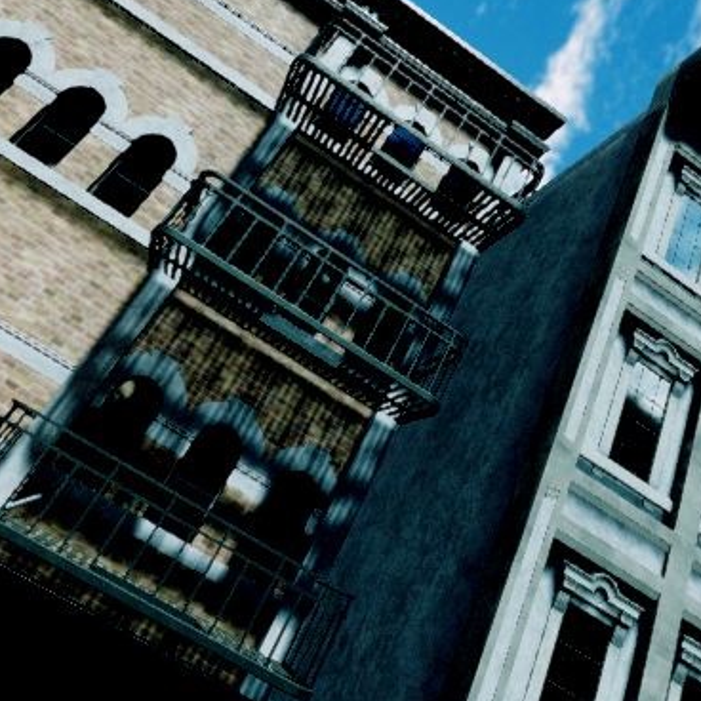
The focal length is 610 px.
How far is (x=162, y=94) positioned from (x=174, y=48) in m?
0.73

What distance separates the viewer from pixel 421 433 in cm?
1091

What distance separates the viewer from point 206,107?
752 centimetres

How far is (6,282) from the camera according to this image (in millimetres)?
6421

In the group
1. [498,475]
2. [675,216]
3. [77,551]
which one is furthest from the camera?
[675,216]

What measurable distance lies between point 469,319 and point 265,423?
6.12 m

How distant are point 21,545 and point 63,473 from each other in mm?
1425

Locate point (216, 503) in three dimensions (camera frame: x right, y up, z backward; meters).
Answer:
(-1.37, -1.53, -6.67)

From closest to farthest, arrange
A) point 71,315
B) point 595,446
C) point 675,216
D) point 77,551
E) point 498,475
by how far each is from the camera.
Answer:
point 77,551
point 71,315
point 595,446
point 498,475
point 675,216

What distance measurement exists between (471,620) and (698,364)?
14.5 feet

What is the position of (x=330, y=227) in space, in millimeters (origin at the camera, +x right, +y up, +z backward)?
(-246, 1613, -7730)

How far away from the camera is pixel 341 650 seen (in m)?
9.14

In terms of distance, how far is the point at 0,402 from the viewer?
20.4ft

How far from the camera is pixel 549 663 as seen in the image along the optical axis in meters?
6.51

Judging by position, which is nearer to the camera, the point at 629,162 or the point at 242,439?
the point at 242,439

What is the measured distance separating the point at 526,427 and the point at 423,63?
18.2 ft

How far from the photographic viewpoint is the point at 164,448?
6606 mm

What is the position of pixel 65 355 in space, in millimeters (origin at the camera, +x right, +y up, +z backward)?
(-2911, -3, -6473)

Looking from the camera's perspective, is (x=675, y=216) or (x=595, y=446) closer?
(x=595, y=446)

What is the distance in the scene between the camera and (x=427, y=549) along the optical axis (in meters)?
8.41

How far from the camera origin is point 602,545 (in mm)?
6761

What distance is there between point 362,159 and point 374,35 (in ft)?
7.34
